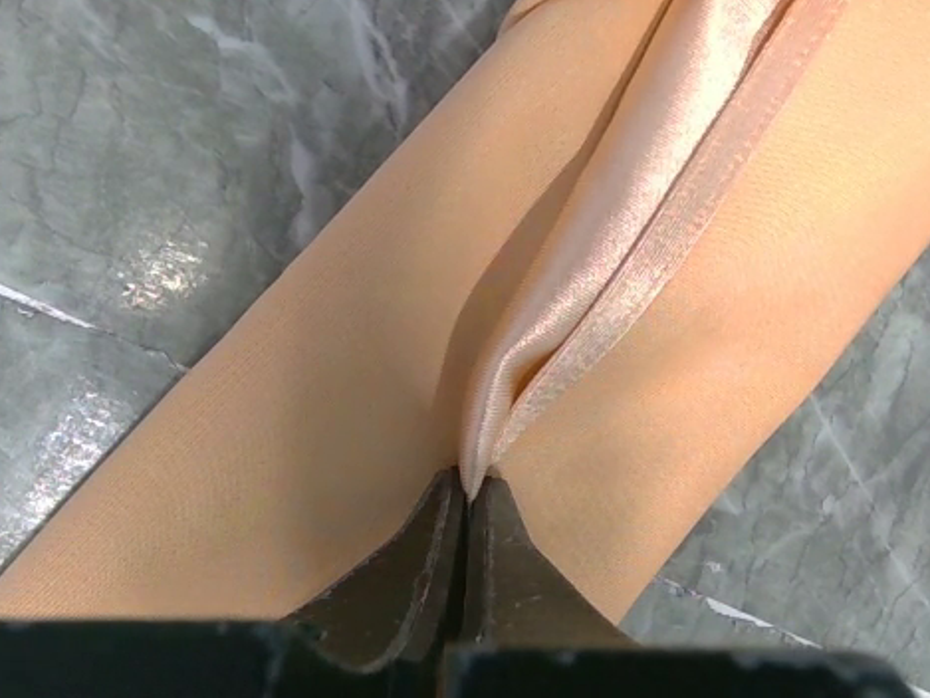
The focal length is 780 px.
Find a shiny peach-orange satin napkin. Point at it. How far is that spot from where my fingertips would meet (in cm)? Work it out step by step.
Where the fingertips would meet: pixel (476, 495), depth ~ 14.9 cm
Shiny peach-orange satin napkin: pixel (718, 125), depth ~ 12.9 cm
Ahead = object depth - fingertip depth = 12.9 - 14.9 = -2.0 cm
Right of the fingertips ~ 4.1 cm
Down from the fingertips ~ -6.4 cm
Straight-line distance = sqrt(ahead**2 + right**2 + down**2) = sqrt((-2.0)**2 + 4.1**2 + (-6.4)**2) = 7.9 cm
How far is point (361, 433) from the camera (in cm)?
14.0
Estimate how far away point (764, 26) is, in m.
0.127
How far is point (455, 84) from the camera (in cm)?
13.7
